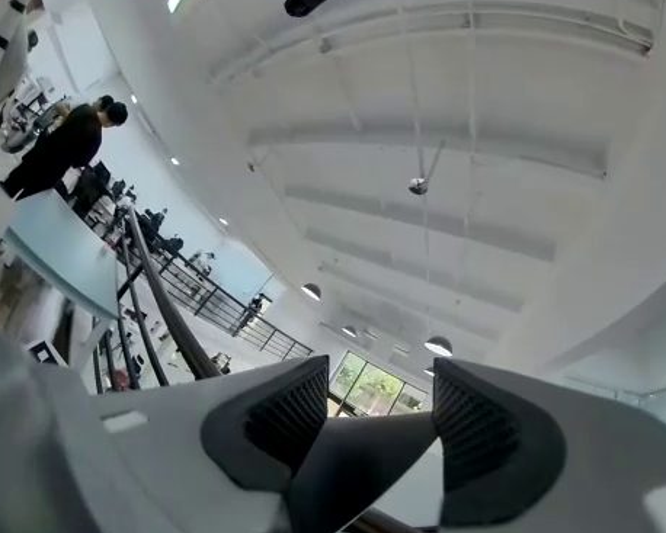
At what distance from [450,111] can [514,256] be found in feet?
7.643

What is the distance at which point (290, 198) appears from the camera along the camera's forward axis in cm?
524.8

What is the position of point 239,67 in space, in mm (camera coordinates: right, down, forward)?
(-1636, -3055, 2670)

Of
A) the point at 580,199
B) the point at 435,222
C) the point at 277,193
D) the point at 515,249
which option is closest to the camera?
the point at 580,199

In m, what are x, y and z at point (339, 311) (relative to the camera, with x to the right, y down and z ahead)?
(0.219, 1.690, 8.228)

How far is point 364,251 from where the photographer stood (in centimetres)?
521.9

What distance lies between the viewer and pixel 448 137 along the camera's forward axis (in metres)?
2.013

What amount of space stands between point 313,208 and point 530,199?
435.6 cm

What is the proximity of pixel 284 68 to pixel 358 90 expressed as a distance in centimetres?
117.0

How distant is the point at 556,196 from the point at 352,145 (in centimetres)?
285.1

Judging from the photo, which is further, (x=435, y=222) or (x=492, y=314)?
(x=492, y=314)

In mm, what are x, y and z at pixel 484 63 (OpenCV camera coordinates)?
(1253, -1815, 1178)

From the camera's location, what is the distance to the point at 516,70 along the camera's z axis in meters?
1.043

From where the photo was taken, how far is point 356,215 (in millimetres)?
4369

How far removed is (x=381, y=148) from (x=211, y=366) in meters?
3.060

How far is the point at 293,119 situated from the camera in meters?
3.260

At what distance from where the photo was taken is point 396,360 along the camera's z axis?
7044 mm

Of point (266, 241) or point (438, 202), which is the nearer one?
point (438, 202)

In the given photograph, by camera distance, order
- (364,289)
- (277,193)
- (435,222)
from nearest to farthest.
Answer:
(435,222), (277,193), (364,289)

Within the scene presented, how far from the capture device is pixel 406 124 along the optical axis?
223.3cm

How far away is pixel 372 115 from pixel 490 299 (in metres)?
3.879

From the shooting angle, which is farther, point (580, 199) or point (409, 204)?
point (409, 204)

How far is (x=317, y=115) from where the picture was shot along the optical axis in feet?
9.515
